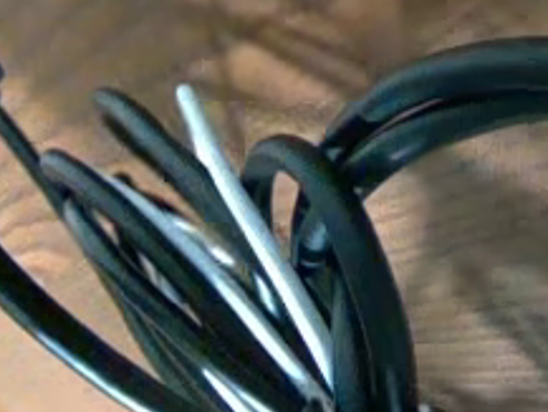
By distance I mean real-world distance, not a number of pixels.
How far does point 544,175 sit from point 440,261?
1.51 inches

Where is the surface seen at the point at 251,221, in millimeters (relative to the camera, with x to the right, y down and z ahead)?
(-3, 2, 121)

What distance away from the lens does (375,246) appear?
3.86 inches

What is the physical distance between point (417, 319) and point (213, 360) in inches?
2.24

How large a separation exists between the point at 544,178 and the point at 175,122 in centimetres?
10.1

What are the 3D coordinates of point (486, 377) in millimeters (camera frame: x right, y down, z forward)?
(45, 37, 172)

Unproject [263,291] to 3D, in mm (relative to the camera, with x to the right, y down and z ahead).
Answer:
(-1, 13, 123)

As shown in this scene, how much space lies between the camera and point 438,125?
0.094 metres

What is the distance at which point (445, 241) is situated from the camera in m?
0.153

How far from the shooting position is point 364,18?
0.132 metres

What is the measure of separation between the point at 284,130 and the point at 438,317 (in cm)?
5.1

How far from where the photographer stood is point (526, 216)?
13.3cm

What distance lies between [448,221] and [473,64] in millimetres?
65

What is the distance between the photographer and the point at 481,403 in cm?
18.0

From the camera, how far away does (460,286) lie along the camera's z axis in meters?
0.159

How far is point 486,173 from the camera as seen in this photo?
0.133m

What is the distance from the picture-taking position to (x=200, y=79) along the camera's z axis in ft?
0.589
